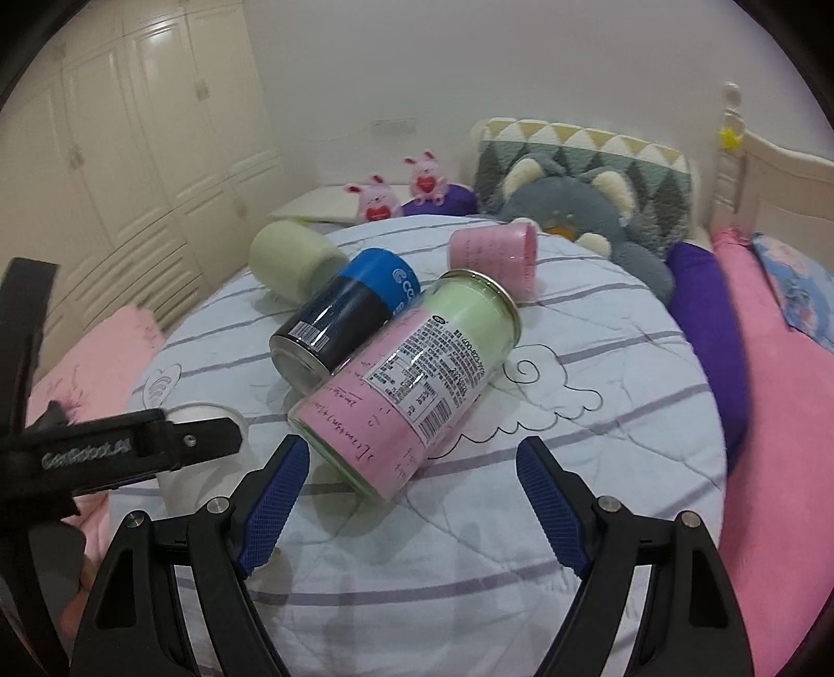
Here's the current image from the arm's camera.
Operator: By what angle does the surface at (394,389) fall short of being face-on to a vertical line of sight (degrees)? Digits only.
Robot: 29
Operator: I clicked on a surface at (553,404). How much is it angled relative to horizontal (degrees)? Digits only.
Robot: 0
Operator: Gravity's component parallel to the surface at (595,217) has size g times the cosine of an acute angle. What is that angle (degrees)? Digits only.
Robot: 39
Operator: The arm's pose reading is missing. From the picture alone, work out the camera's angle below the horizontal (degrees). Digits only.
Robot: 42
